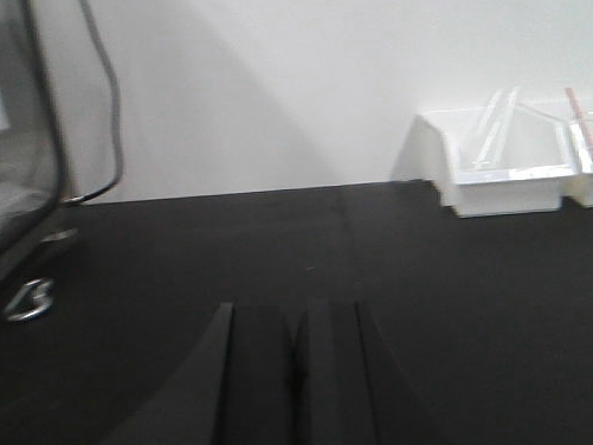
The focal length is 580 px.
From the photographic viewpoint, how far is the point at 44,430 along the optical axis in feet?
1.437

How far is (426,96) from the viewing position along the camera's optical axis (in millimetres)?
923

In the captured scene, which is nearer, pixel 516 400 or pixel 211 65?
pixel 516 400

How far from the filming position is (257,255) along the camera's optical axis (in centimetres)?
71.1

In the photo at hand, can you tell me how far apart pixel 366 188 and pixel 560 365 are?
20.45 inches

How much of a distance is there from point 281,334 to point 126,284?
1.953 ft

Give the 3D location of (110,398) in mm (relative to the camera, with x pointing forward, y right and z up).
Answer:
(467, -146, -138)

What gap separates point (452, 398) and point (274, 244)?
35.8 centimetres

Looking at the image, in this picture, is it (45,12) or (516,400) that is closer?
(516,400)

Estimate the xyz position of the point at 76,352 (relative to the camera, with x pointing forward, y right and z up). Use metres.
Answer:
(0.537, -0.200, -0.117)

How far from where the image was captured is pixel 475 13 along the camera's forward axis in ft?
2.885

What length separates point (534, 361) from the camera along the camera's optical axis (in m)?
0.457

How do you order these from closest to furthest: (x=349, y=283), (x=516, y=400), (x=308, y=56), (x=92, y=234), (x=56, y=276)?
(x=516, y=400), (x=349, y=283), (x=56, y=276), (x=92, y=234), (x=308, y=56)

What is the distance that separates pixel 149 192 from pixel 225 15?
1.033ft

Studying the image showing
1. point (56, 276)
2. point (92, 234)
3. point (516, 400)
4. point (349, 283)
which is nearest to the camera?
point (516, 400)

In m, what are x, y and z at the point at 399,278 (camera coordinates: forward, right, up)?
(0.614, 0.108, -0.059)

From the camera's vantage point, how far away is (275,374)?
9.5 cm

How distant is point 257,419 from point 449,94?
2.964 feet

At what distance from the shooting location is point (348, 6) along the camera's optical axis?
878mm

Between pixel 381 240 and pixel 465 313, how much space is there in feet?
0.655

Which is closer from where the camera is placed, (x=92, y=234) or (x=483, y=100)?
(x=92, y=234)

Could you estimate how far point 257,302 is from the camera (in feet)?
1.950

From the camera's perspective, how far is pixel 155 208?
0.934 meters
